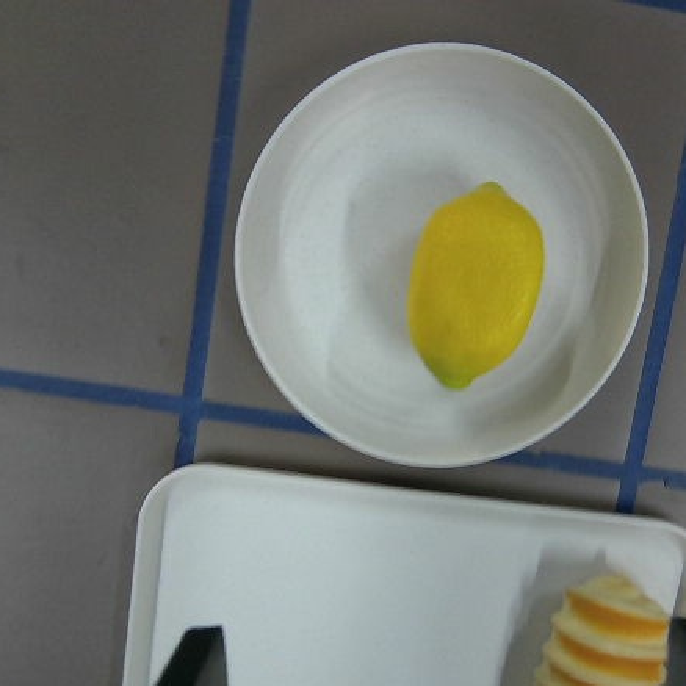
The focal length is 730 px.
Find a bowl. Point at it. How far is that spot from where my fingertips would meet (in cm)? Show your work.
Where the fingertips would meet: at (442, 640), depth ≈ 16.0 cm
Bowl: at (418, 124), depth ≈ 35.7 cm
Forward = object depth - fingertip depth = 35.7 - 16.0 = 19.7 cm
Right of the fingertips ≈ 0.3 cm
Down from the fingertips ≈ -18.2 cm
Straight-line distance = √(forward² + right² + down²) = √(19.7² + 0.3² + (-18.2)²) = 26.8 cm
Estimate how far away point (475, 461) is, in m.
0.365
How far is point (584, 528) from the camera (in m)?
0.393
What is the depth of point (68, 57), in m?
0.351
